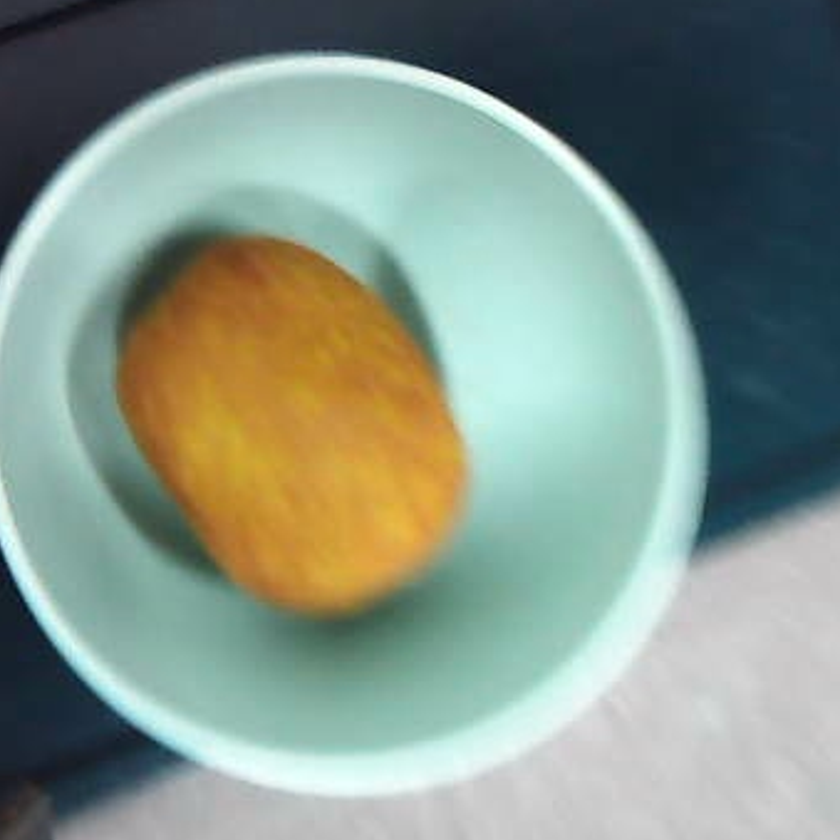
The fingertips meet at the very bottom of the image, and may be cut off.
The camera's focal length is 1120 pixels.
Given the mint-green bowl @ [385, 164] and the brownish fruit, the closer one to the gripper is the brownish fruit.
